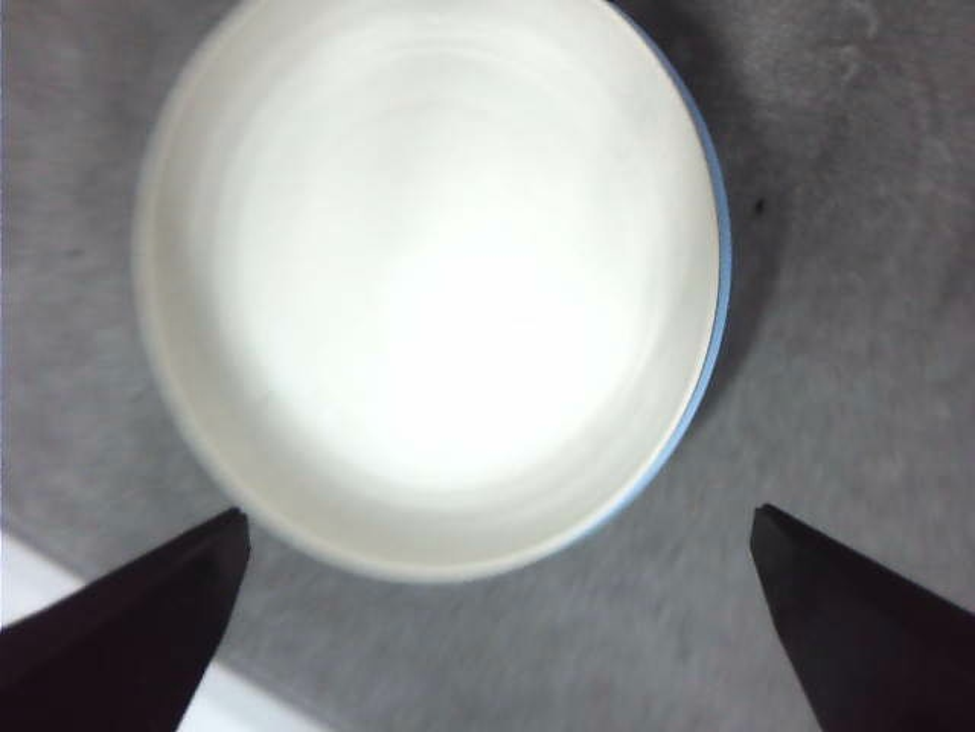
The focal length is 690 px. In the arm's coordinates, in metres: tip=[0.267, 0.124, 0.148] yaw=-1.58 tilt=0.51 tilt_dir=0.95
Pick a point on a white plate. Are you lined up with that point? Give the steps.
White plate: at (428, 275)
Where the gripper would land: (637, 435)
Offset right in the picture ≈ -0.079 m
Offset up in the picture ≈ 0.051 m
Picture right, in the arm's axes = (cos(yaw), sin(yaw)) = (cos(-1.58), sin(-1.58)) = (-0.009, -1.000)
Picture up, in the arm's axes = (-sin(yaw), cos(yaw)) = (1.000, -0.009)
Move = offset right × picture right + offset up × picture up = -0.079 × (-0.009, -1.000) + 0.051 × (1.000, -0.009) = (0.052, 0.079) m
Target = tip + move = (0.267, 0.124) + (0.052, 0.079) = (0.319, 0.203) m
Length of the move = √(0.052² + 0.079²) = 0.095 m
Lined up (within 0.02 m)? 0.095 ≥ 0.02, so no
